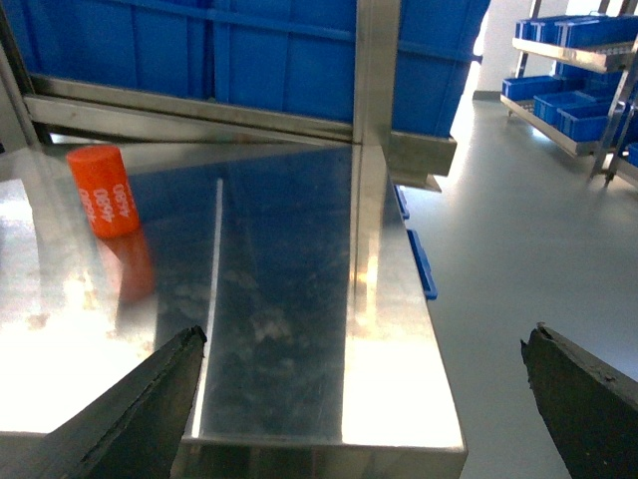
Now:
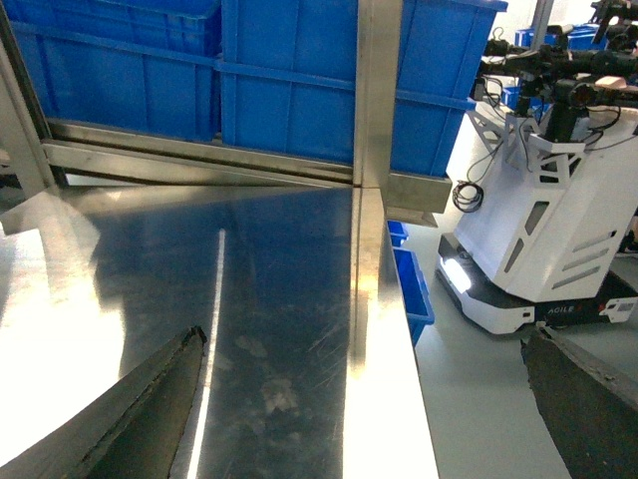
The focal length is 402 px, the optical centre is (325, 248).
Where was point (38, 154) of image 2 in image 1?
[20, 109]
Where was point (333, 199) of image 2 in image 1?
[332, 158]
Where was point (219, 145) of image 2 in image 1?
[213, 102]
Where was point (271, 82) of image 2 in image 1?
[267, 32]
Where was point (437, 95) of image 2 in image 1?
[441, 46]
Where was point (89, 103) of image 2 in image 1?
[75, 59]
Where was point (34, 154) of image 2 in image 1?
[15, 109]
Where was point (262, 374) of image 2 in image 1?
[252, 305]
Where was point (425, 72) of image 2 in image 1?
[429, 21]
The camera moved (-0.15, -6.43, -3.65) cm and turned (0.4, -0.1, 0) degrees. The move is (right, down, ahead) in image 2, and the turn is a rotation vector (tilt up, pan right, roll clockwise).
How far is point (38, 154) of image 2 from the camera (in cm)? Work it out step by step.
In image 1: (20, 109)
Lens distortion: small
Corrected for the turn = (20, 109) rotated by (-0.4, 0.1, 0) degrees = (22, 112)
Shift in y = 112 − 154 = -42 px
Pixels from centre = 112 − 248 = -136 px
Depth = (focal length × move down − pixels from centre × move ahead) ÷ shift = (402 × (-6.43) − (-136) × (-3.65)) ÷ (-42) = (-2584.86 − 496.4) ÷ (-42) = -3081.26 ÷ (-42) = 73.4 cm
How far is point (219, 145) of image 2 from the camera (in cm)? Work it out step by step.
In image 1: (213, 102)
Lens distortion: small
Corrected for the turn = (213, 102) rotated by (-0.4, 0.1, 0) degrees = (214, 105)
Shift in y = 105 − 145 = -40 px
Pixels from centre = 105 − 248 = -143 px
Depth = (focal length × move down − pixels from centre × move ahead) ÷ shift = (402 × (-6.43) − (-143) × (-3.65)) ÷ (-40) = (-2584.86 − 521.95) ÷ (-40) = -3106.81 ÷ (-40) = 77.7 cm
